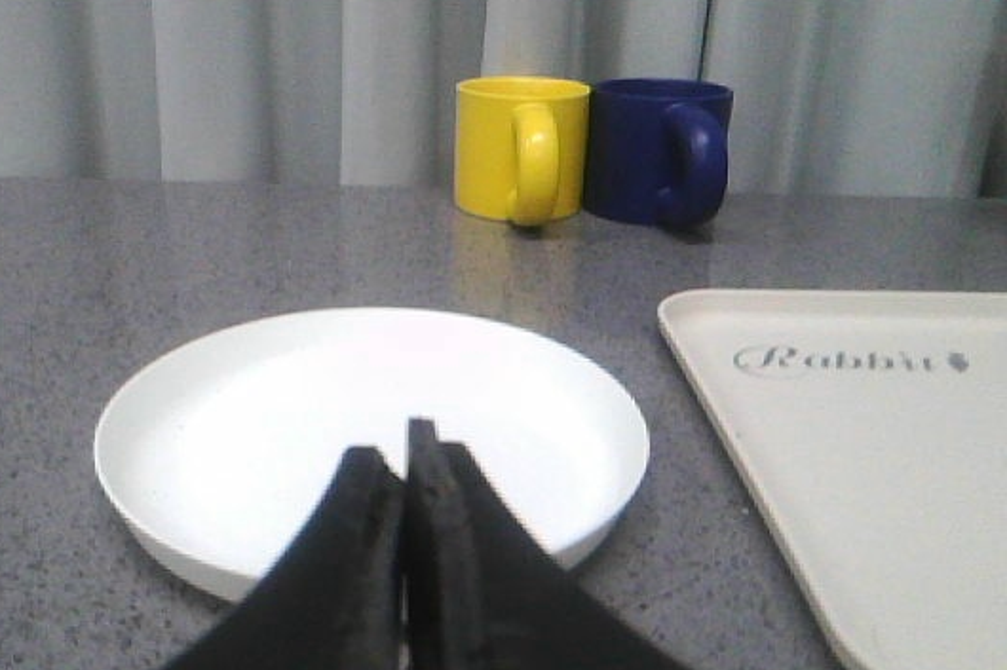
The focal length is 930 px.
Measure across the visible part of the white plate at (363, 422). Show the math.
Actual size ~ 18.0 cm
Edges: (95, 473), (643, 418)
Apparent size = sqrt((643 - 95)**2 + (473 - 418)**2) = 551 px
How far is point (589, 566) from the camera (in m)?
0.28
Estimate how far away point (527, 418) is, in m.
0.36
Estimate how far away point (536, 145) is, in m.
0.55
